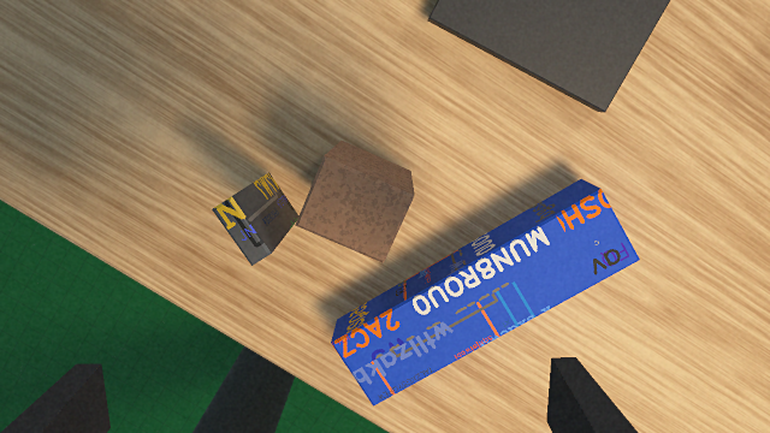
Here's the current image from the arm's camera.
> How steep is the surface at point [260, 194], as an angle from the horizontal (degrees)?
Around 90°
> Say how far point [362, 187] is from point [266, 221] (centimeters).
Around 3.6 centimetres
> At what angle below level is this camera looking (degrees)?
Around 78°
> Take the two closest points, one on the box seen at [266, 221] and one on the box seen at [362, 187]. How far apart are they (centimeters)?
Around 1.0 centimetres
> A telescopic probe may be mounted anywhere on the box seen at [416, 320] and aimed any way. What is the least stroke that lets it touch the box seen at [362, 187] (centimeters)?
Around 2.1 centimetres
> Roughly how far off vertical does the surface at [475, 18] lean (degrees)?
Around 90°
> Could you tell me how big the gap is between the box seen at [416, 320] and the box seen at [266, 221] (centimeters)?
Around 4.0 centimetres
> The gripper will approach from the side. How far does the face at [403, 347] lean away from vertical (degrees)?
Around 90°
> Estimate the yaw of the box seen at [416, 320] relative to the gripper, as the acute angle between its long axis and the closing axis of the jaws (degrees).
Around 31°
